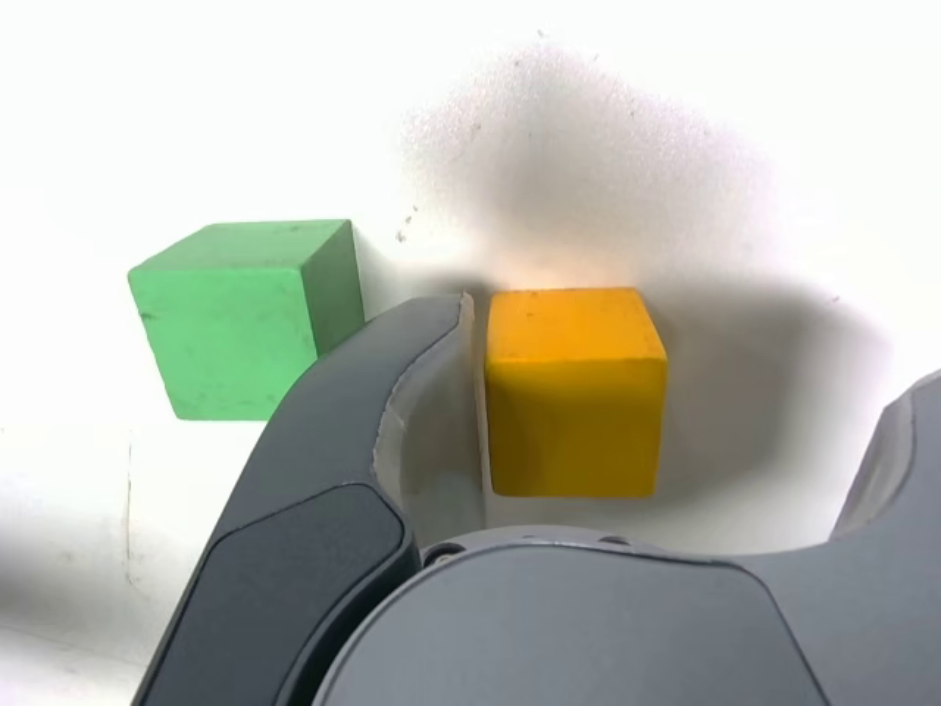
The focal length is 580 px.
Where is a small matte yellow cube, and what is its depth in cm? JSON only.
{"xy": [574, 389], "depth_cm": 12.5}
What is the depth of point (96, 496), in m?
0.214
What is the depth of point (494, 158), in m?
0.144
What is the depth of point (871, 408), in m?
0.168
